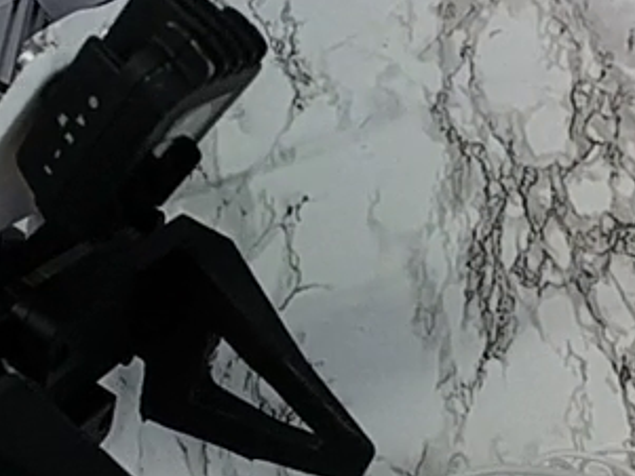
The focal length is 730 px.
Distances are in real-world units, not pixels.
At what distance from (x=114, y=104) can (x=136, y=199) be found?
7.6 cm

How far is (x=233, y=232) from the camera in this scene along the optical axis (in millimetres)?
388

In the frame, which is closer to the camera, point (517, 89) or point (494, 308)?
point (494, 308)

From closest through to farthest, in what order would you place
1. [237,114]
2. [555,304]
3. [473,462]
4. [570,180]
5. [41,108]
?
[41,108], [473,462], [555,304], [570,180], [237,114]

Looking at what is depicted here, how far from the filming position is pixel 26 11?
0.592 metres

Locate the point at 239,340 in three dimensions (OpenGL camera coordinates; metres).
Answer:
(-0.021, -0.028, -0.199)

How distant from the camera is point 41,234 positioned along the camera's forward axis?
0.181 m

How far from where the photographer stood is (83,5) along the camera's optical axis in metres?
0.622

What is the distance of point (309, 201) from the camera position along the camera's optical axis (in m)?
0.382

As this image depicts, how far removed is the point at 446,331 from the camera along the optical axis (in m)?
0.322

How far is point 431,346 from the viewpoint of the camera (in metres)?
0.320

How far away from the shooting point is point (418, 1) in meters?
0.433

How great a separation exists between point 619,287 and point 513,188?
73mm

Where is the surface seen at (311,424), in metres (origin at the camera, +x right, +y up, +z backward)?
(-0.001, -0.051, -0.197)

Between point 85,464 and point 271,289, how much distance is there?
0.225 metres

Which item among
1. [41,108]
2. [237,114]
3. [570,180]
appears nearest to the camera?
[41,108]

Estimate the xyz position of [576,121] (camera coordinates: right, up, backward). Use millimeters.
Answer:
(133, 59, -354)

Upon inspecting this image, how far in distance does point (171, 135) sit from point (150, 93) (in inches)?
0.94

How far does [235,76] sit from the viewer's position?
0.136 m

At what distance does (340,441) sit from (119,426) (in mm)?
191

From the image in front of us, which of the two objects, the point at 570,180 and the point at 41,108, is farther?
the point at 570,180

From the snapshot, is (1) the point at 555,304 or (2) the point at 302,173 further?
(2) the point at 302,173

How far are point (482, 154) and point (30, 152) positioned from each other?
267mm
